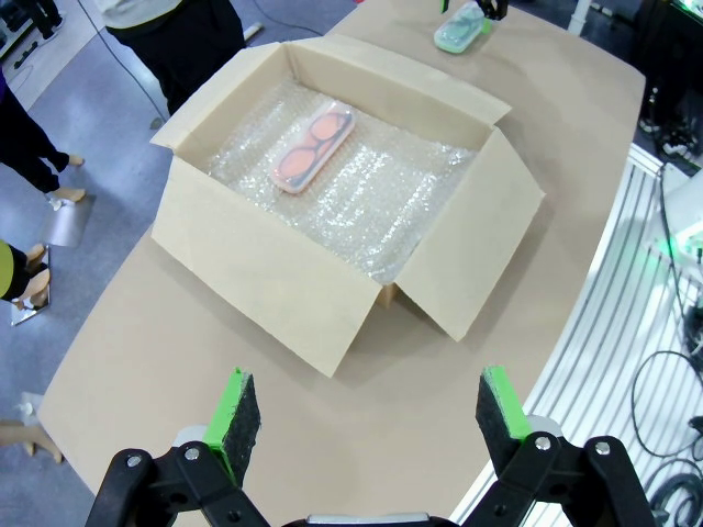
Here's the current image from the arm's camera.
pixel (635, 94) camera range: 23 inches
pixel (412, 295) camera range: 16 inches
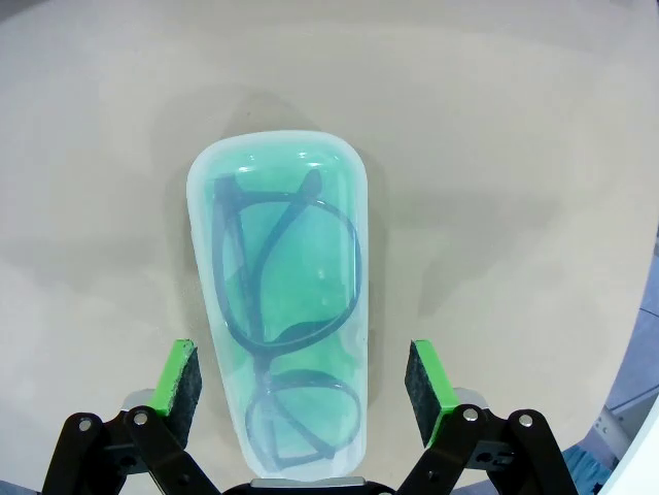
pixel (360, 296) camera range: 5 inches
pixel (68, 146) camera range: 5 inches
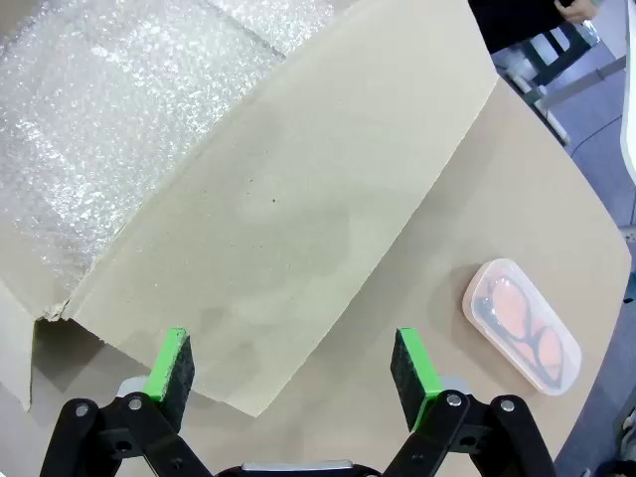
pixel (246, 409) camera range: 8 inches
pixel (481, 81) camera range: 10 inches
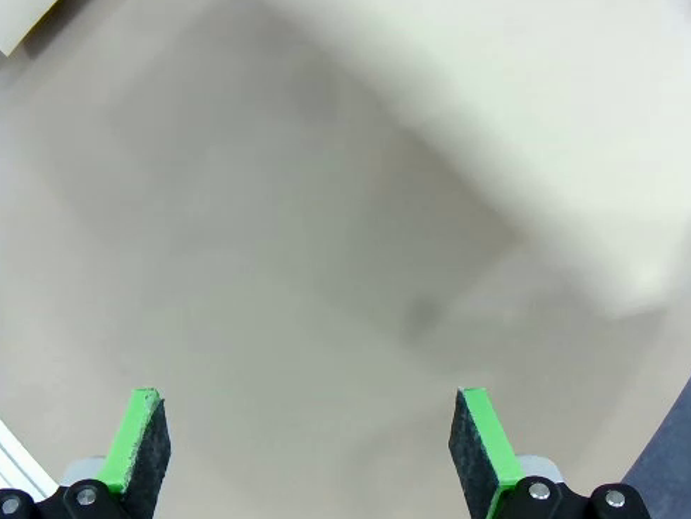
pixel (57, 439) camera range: 15 inches
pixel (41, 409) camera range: 15 inches
